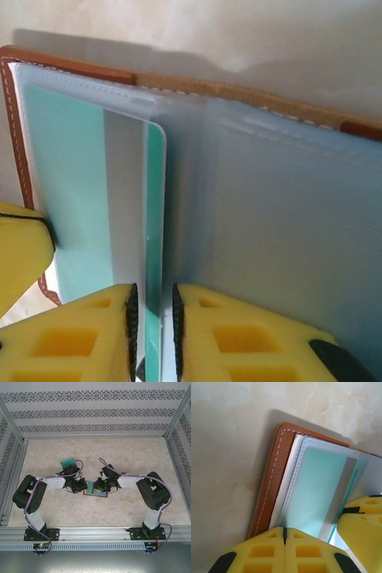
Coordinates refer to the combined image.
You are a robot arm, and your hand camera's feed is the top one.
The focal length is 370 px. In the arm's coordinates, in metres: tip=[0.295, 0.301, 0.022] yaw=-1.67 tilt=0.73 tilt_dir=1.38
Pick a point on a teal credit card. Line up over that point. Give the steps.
Teal credit card: pixel (157, 215)
Spot straight below the gripper: (161, 297)
Error right in the image ≈ 0.000 m
Error up in the image ≈ 0.024 m
Image right, in the arm's axes = (cos(yaw), sin(yaw)) = (cos(-1.67), sin(-1.67)) = (-0.099, -0.995)
Image up, in the arm's axes = (-sin(yaw), cos(yaw)) = (0.995, -0.099)
Move = error right × image right + error up × image up = 0.000 × (-0.099, -0.995) + 0.024 × (0.995, -0.099) = (0.024, -0.002) m
Target = tip + move = (0.295, 0.301) + (0.024, -0.002) = (0.319, 0.299) m
Length of the move = √(0.024² + (-0.002)²) = 0.024 m
Lined up before moving (within 0.02 m)? 0.024 ≥ 0.02, so no
